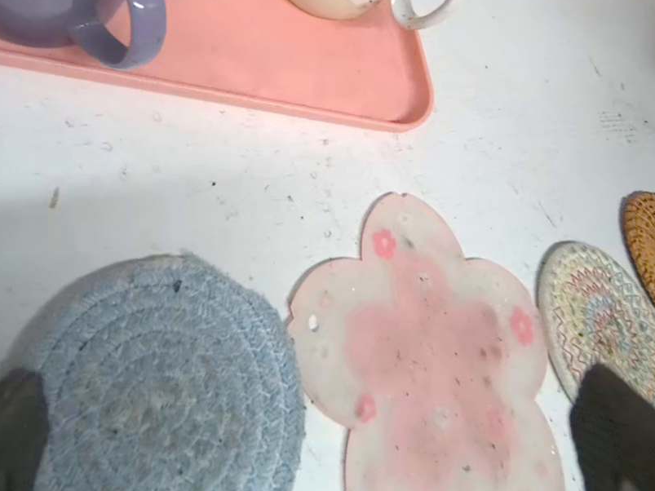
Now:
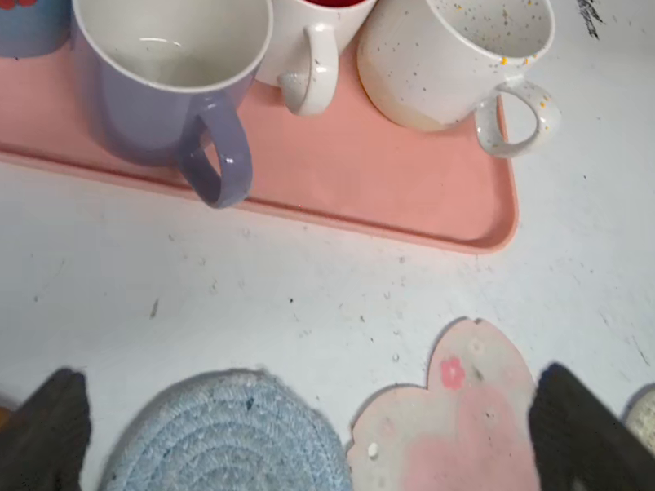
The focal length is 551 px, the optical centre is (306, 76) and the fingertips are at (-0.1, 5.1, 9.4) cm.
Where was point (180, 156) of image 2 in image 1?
[73, 25]
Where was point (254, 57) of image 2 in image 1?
out of view
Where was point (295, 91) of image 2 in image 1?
out of view
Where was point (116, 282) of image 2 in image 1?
[3, 172]
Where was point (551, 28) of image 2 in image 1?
out of view
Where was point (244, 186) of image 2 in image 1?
[157, 39]
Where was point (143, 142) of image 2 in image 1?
[25, 9]
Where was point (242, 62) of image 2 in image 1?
out of view
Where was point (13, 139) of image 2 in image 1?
out of view
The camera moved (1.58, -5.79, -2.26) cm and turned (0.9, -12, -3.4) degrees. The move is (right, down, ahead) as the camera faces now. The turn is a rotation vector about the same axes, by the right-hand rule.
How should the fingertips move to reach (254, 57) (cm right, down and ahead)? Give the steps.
Same point in image 1: out of view, so can't triangulate
Depth ≈ 24.7 cm
Right of the camera = (x - centre x) * depth / focal length = (254 - 306) * 24.7 / 551 = -2.3 cm
Down from the camera = (y - centre y) * depth / focal length = (57 - 76) * 24.7 / 551 = -0.9 cm
Offset = (right, down, depth) - fingertips = (-2.3, -0.9, 24.7) - (-0.1, 5.1, 9.4) = (-2.2, -6.0, 15.3) cm
Between the fingers? no
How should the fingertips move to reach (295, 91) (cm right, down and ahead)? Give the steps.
Same point in image 1: out of view, so can't triangulate
Depth ≈ 30.8 cm
Right of the camera = (x - centre x) * depth / focal length = (295 - 306) * 30.8 / 551 = -0.6 cm
Down from the camera = (y - centre y) * depth / focal length = (91 - 76) * 30.8 / 551 = 0.8 cm
Offset = (right, down, depth) - fingertips = (-0.6, 0.8, 30.8) - (-0.1, 5.1, 9.4) = (-0.5, -4.3, 21.4) cm
Between the fingers? no
